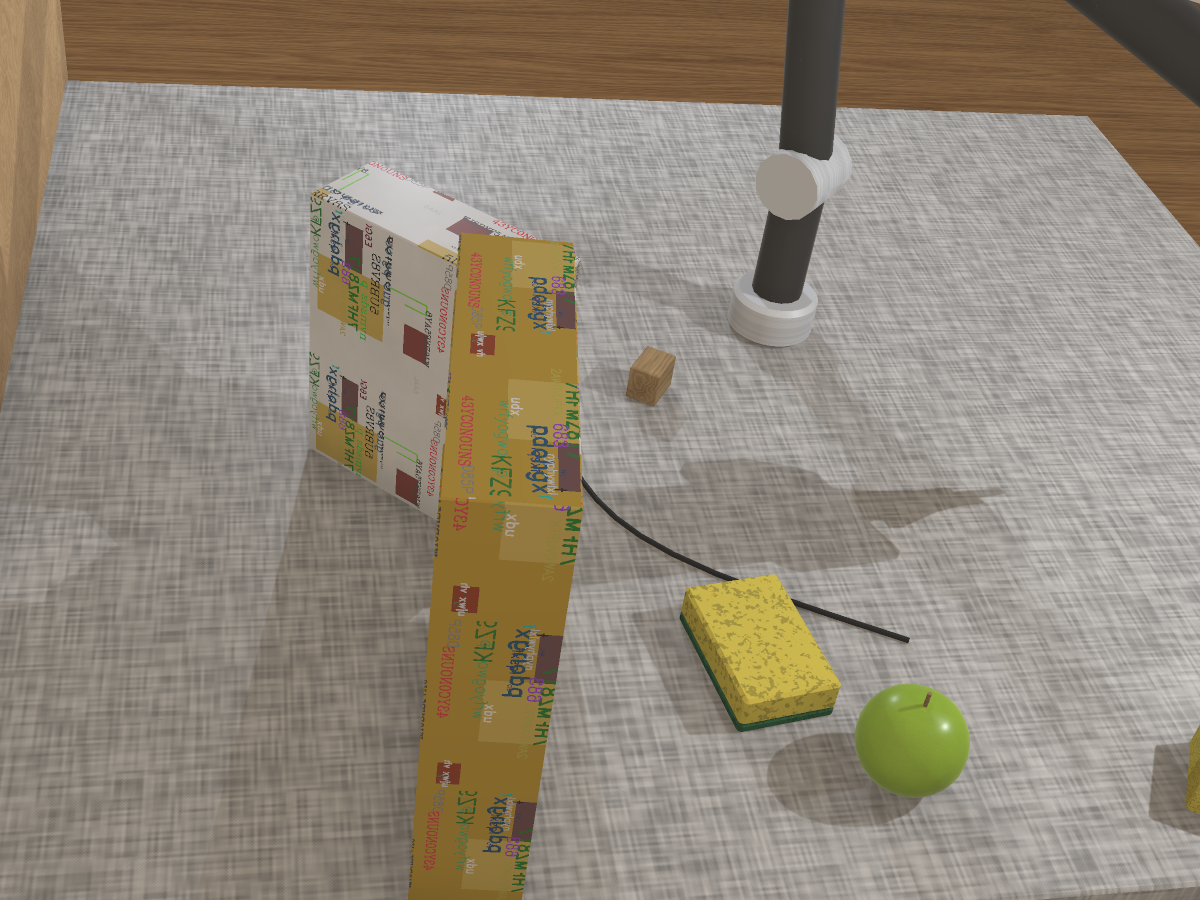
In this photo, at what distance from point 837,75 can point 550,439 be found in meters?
0.559

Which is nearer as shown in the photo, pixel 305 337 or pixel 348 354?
pixel 348 354

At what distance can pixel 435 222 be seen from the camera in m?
0.916

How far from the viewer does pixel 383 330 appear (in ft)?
3.108

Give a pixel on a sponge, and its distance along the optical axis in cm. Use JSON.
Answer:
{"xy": [758, 652], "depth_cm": 91.5}

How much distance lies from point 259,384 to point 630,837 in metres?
0.452

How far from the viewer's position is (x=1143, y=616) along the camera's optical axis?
102.4 cm

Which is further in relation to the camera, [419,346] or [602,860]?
[419,346]

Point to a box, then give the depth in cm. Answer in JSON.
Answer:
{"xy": [498, 565], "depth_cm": 63.2}

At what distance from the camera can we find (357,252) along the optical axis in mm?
926

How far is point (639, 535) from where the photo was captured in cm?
101.9

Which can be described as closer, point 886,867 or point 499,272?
point 499,272

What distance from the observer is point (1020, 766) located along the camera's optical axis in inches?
35.74

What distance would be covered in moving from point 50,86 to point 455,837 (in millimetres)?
845

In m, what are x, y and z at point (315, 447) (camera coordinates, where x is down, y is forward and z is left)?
(-0.002, 1.046, 0.194)

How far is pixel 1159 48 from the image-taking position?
2.719 feet

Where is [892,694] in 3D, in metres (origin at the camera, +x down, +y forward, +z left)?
(0.138, 0.865, -0.165)

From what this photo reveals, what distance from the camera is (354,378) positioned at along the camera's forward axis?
0.986 metres

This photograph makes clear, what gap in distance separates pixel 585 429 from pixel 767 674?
273 millimetres
